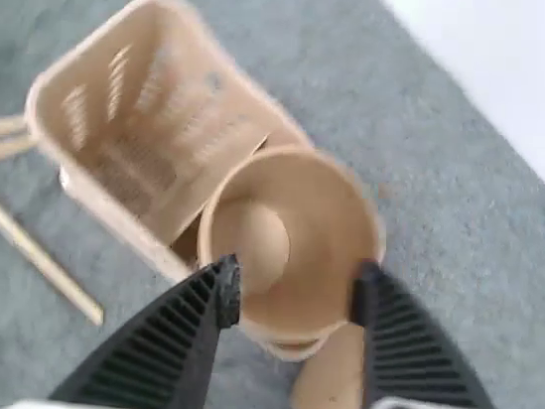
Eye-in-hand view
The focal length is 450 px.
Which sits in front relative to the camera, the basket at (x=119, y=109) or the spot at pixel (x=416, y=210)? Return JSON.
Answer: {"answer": "basket at (x=119, y=109)"}
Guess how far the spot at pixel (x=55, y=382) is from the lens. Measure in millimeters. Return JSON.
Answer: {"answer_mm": 286}
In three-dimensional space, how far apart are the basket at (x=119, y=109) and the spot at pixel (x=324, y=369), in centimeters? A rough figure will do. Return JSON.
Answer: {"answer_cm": 22}
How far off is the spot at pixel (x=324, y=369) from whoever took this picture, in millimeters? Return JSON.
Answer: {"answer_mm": 308}
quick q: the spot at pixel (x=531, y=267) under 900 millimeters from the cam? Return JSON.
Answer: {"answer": true}
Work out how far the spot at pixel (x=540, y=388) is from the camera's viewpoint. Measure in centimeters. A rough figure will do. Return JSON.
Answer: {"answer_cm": 44}
